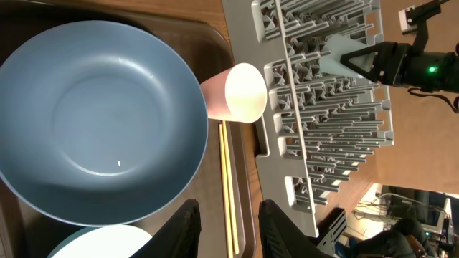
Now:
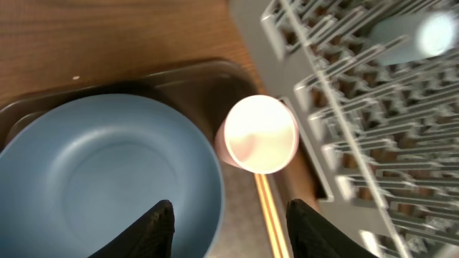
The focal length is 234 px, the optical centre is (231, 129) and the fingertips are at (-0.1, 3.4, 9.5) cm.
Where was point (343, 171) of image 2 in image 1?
[283, 134]
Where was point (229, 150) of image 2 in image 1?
[226, 101]
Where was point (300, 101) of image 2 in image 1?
[266, 77]
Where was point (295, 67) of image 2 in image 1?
[270, 50]
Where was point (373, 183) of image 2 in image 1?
[303, 142]
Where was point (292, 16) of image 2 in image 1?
[280, 11]
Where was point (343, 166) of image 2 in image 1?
[282, 131]
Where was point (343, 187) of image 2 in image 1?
[280, 145]
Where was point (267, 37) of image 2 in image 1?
[253, 20]
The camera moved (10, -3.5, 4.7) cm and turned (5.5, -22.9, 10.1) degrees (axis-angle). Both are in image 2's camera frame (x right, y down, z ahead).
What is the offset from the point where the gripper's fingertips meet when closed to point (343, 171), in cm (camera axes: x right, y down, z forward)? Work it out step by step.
In image 1: (283, 134)
Lens distortion: small
Corrected for the turn = (283, 134) rotated by (-5.5, 22.9, -10.1) degrees = (400, 139)
Disparity in x = 400 - 343 = 57 px
Pixels from centre = 400 - 231 = 169 px
Depth = (focal length * move right - pixels from centre * move ahead) / disparity = (234 * 10 - 169 * 4.7) / 57 = (2340 - 794.3) / 57 = 1545.7 / 57 = 27.1 cm
Right of the camera: about 13.2 cm
Down from the camera: about 5.0 cm
Offset = (right, down, depth) - fingertips = (13.2, 5.0, 27.1) - (-0.1, 3.4, 9.5) = (13.3, 1.6, 17.6) cm
Between the fingers? no
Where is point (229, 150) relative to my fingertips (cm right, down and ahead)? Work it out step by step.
In image 1: (226, 101)
Lens distortion: small
Corrected for the turn = (226, 101) rotated by (-5.5, 22.9, -10.1) degrees = (320, 115)
Disparity in x = 320 - 229 = 91 px
Pixels from centre = 320 - 231 = 89 px
Depth = (focal length * move right - pixels from centre * move ahead) / disparity = (234 * 10 - 89 * 4.7) / 91 = (2340 - 418.3) / 91 = 1921.7 / 91 = 21.1 cm
Right of the camera = (x - centre x) * depth / focal length = (229 - 231) * 21.1 / 234 = -0.2 cm
Down from the camera = (y - centre y) * depth / focal length = (150 - 129) * 21.1 / 234 = 1.9 cm
Offset = (right, down, depth) - fingertips = (-0.2, 1.9, 21.1) - (-0.1, 3.4, 9.5) = (-0.1, -1.5, 11.6) cm
Between the fingers? no
